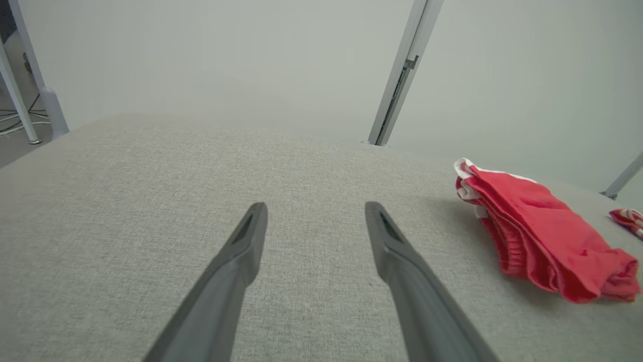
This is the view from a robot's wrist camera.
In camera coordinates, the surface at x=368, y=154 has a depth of 40 cm.
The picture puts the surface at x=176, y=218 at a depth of 21 cm.
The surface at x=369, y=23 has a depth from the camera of 62 cm.
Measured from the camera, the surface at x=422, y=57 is 68 cm away.
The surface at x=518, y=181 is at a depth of 27 cm.
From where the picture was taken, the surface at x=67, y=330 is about 13 cm away.
